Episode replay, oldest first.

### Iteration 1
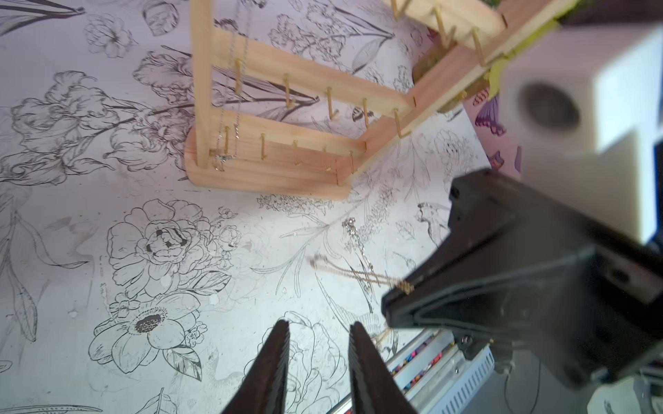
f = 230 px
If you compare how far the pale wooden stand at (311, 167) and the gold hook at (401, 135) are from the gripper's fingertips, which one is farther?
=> the pale wooden stand

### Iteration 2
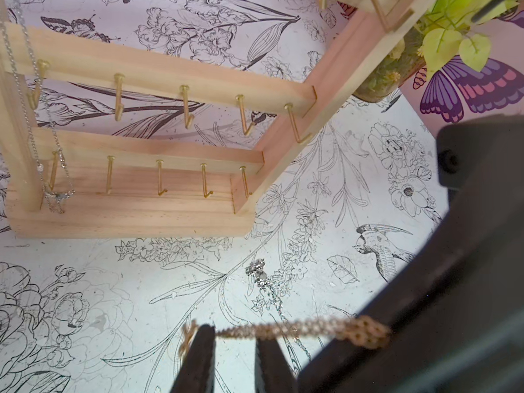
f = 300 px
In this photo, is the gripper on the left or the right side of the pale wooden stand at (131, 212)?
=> right
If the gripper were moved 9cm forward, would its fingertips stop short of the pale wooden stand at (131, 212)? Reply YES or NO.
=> YES
